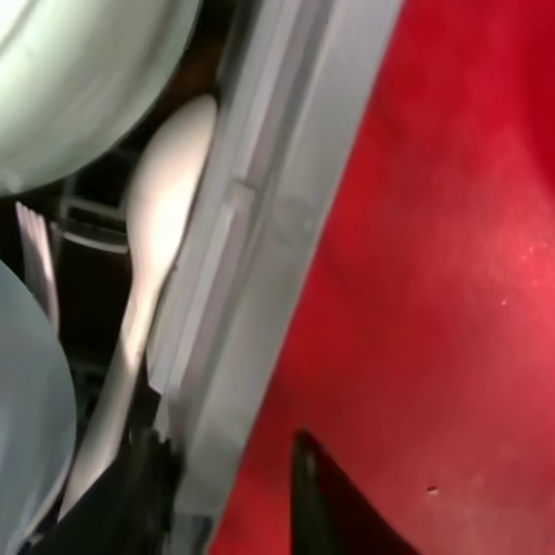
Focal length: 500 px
Operator: How far apart sideways are the gripper tips and the white spoon at (161, 184), and in what direction? Measure in millimetres. Return JSON. Positive means left.
Robot: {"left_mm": 17}
